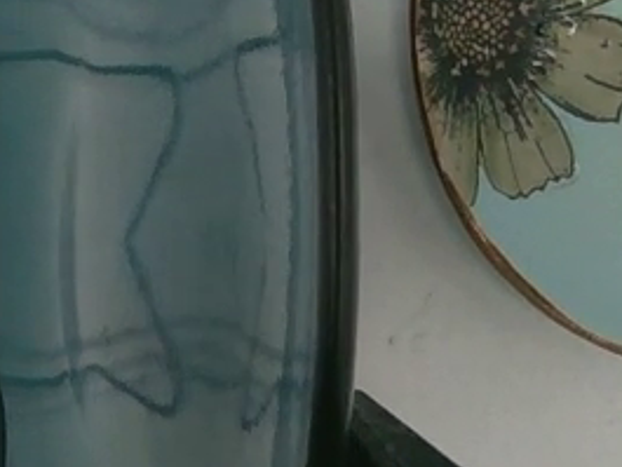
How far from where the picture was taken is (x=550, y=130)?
30.9 cm

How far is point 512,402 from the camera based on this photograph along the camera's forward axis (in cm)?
32.3

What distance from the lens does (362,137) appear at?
0.31m

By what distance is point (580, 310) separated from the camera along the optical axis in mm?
319

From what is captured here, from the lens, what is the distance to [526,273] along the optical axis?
31.3cm

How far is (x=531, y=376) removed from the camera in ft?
1.06

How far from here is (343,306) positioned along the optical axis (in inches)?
4.28

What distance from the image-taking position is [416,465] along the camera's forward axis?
110 millimetres

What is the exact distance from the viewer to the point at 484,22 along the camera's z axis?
298mm
